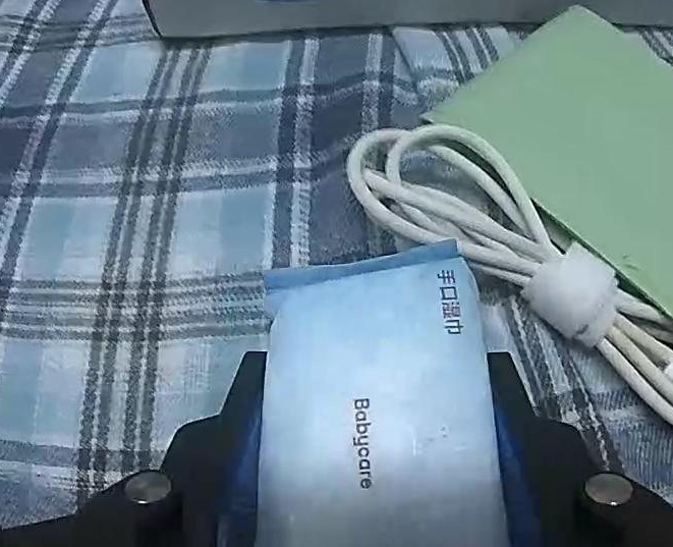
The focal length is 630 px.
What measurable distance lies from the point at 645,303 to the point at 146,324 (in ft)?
0.384

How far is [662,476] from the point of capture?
0.404ft

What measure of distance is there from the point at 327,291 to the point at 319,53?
10.3cm

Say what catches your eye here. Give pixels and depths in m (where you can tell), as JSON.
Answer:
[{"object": "coiled white cable", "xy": [481, 214]}, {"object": "green card", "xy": [623, 153], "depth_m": 0.149}]

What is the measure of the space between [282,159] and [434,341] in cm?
8.2

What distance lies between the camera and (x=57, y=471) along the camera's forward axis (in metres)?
0.126

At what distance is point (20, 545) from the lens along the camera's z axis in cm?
7.1

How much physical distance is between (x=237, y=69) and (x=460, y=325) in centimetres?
11.8

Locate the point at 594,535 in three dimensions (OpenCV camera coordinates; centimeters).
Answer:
(3.3, 3.5, 7.2)

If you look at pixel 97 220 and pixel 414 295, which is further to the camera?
pixel 97 220

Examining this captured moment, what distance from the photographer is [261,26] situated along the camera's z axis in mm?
187

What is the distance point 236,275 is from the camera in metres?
0.151

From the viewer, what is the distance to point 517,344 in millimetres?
140

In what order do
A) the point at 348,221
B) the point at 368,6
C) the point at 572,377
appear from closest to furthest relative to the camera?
the point at 572,377 < the point at 348,221 < the point at 368,6

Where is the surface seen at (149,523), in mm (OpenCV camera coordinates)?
(-25, 33, 75)

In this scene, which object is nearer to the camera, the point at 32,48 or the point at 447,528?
the point at 447,528

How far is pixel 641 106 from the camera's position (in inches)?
6.08

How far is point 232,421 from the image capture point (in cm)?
10.0
